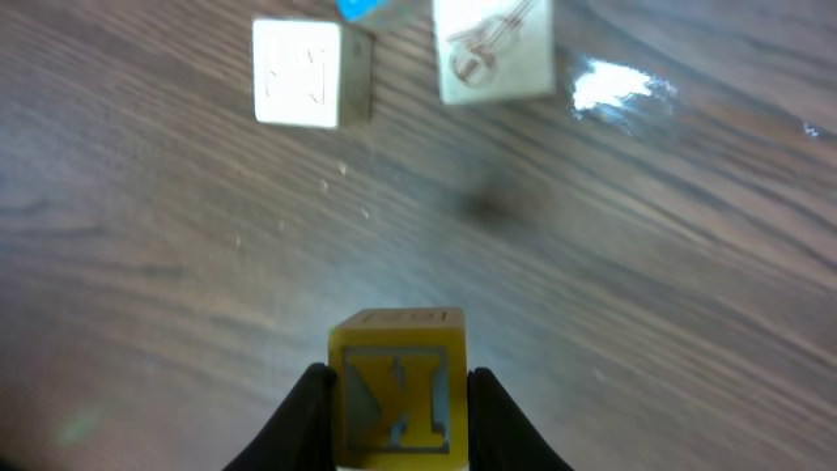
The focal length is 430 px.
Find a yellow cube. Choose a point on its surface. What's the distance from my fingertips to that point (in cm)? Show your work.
Where the fingertips would meet: pixel (413, 389), depth ≈ 9.5 cm
Yellow cube: pixel (398, 385), depth ≈ 8.3 cm
Forward = object depth − fingertip depth = 8.3 − 9.5 = -1.2 cm
Right of the fingertips ≈ -0.3 cm
Down from the fingertips ≈ -0.5 cm
Straight-line distance = √(forward² + right² + down²) = √((-1.2)² + (-0.3)² + (-0.5)²) = 1.3 cm
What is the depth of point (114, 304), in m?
0.218
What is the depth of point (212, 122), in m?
0.175
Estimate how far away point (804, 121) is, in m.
0.126
